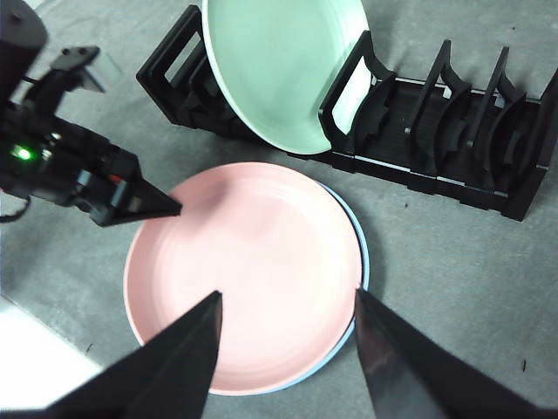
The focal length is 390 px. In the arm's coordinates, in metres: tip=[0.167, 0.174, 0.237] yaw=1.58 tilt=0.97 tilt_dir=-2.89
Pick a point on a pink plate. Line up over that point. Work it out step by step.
Pink plate: at (248, 271)
Going straight down, the gripper lands at: (380, 393)
Gap right in the picture ≈ -0.106 m
Gap up in the picture ≈ 0.104 m
Picture right, in the arm's axes = (cos(yaw), sin(yaw)) = (cos(1.58), sin(1.58)) = (-0.009, 1.000)
Picture up, in the arm's axes = (-sin(yaw), cos(yaw)) = (-1.000, -0.009)
Move = gap right × picture right + gap up × picture up = -0.106 × (-0.009, 1.000) + 0.104 × (-1.000, -0.009) = (-0.103, -0.107) m
Target = tip + move = (0.167, 0.174) + (-0.103, -0.107) = (0.064, 0.067) m
Distance to move = √((-0.103)² + (-0.107)²) = 0.149 m
Already lined up (within 0.02 m)? 0.149 ≥ 0.02, so no
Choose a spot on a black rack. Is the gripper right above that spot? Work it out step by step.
Black rack: at (436, 122)
Going straight down, the gripper lands at: (380, 393)
Gap right in the picture ≈ 0.082 m
Gap up in the picture ≈ 0.222 m
Picture right, in the arm's axes = (cos(yaw), sin(yaw)) = (cos(1.58), sin(1.58)) = (-0.009, 1.000)
Picture up, in the arm's axes = (-sin(yaw), cos(yaw)) = (-1.000, -0.009)
Move = gap right × picture right + gap up × picture up = 0.082 × (-0.009, 1.000) + 0.222 × (-1.000, -0.009) = (-0.223, 0.080) m
Target = tip + move = (0.167, 0.174) + (-0.223, 0.080) = (-0.056, 0.254) m
Distance to move = √((-0.223)² + 0.080²) = 0.237 m
Lined up (within 0.02 m)? 0.237 ≥ 0.02, so no
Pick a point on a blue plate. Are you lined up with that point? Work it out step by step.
Blue plate: at (364, 251)
Going straight down, the gripper lands at: (380, 393)
Gap right in the picture ≈ 0.003 m
Gap up in the picture ≈ 0.102 m
Picture right, in the arm's axes = (cos(yaw), sin(yaw)) = (cos(1.58), sin(1.58)) = (-0.009, 1.000)
Picture up, in the arm's axes = (-sin(yaw), cos(yaw)) = (-1.000, -0.009)
Move = gap right × picture right + gap up × picture up = 0.003 × (-0.009, 1.000) + 0.102 × (-1.000, -0.009) = (-0.102, 0.002) m
Target = tip + move = (0.167, 0.174) + (-0.102, 0.002) = (0.065, 0.176) m
Distance to move = √((-0.102)² + 0.002²) = 0.102 m
Lined up (within 0.02 m)? 0.102 ≥ 0.02, so no
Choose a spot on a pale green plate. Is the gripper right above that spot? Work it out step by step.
Pale green plate: at (279, 71)
Going straight down, the gripper lands at: (380, 393)
Gap right in the picture ≈ -0.049 m
Gap up in the picture ≈ 0.264 m
Picture right, in the arm's axes = (cos(yaw), sin(yaw)) = (cos(1.58), sin(1.58)) = (-0.009, 1.000)
Picture up, in the arm's axes = (-sin(yaw), cos(yaw)) = (-1.000, -0.009)
Move = gap right × picture right + gap up × picture up = -0.049 × (-0.009, 1.000) + 0.264 × (-1.000, -0.009) = (-0.264, -0.051) m
Target = tip + move = (0.167, 0.174) + (-0.264, -0.051) = (-0.097, 0.123) m
Distance to move = √((-0.264)² + (-0.051)²) = 0.269 m
Lined up (within 0.02 m)? 0.269 ≥ 0.02, so no
